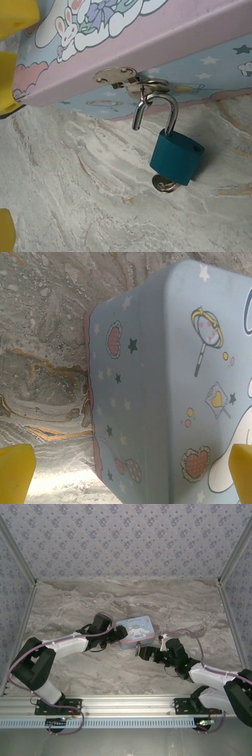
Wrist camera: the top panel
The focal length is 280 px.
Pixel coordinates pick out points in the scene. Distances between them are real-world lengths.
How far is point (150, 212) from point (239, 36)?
0.12m

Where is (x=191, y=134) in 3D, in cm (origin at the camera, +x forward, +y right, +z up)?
(15.9, 3.8, -0.5)

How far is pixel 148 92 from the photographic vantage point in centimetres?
13.0

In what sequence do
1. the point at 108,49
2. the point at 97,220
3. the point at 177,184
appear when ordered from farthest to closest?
1. the point at 97,220
2. the point at 177,184
3. the point at 108,49

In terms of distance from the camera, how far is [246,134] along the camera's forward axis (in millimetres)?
135

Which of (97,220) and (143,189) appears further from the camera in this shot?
(97,220)

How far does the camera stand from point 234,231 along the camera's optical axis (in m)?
0.13

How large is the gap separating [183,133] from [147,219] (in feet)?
0.19

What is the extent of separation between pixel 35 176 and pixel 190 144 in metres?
0.20

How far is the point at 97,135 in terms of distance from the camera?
22.8 cm

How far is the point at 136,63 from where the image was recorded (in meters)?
0.11

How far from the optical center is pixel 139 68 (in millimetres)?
110

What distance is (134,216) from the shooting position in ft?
0.59

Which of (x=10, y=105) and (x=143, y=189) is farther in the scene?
(x=10, y=105)

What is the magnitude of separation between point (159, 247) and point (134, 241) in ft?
0.07

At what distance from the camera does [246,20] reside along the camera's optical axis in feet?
0.25

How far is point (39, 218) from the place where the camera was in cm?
27.1

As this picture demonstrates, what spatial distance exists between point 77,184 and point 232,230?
138 millimetres

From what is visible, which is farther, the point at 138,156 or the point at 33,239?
the point at 33,239

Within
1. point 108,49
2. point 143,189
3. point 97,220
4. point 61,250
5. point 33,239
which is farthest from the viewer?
point 33,239

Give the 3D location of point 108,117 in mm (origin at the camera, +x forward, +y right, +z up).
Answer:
(201, -12, 6)

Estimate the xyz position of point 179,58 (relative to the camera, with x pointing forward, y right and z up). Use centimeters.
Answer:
(10.0, 2.0, 2.5)

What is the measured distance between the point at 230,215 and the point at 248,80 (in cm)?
6.6
